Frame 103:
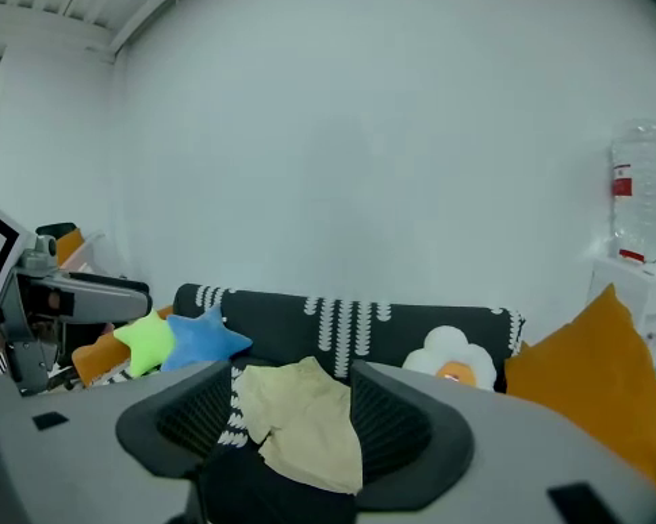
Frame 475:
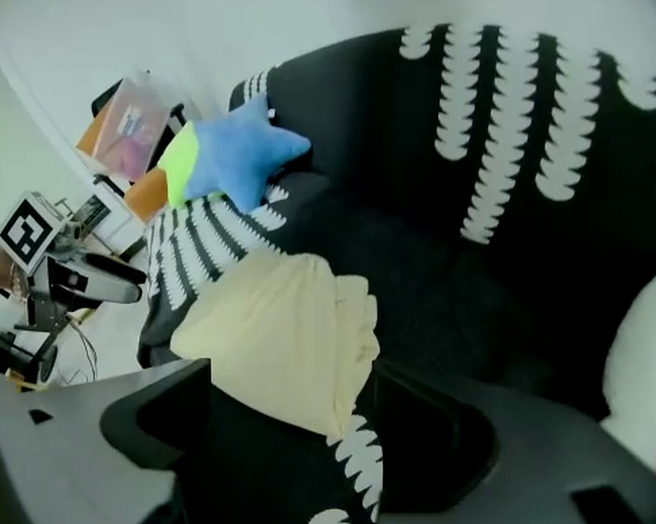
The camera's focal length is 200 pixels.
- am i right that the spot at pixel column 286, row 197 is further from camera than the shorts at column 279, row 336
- Yes
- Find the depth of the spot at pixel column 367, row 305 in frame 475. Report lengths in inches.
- 9.5 inches
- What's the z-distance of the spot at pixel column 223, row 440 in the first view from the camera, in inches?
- 15.8 inches
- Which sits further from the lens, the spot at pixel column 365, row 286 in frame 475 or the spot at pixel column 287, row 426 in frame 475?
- The spot at pixel column 365, row 286 in frame 475
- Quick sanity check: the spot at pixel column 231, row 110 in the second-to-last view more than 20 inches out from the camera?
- Yes
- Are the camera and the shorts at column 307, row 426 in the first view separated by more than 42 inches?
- No
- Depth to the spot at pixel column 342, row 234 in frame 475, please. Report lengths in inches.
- 14.0 inches
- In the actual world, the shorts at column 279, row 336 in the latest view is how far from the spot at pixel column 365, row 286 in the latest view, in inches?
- 4.7 inches
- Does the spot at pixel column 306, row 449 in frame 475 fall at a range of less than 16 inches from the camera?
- Yes
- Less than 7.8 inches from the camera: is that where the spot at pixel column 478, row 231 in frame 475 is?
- No
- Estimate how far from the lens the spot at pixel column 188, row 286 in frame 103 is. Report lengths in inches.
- 35.8 inches
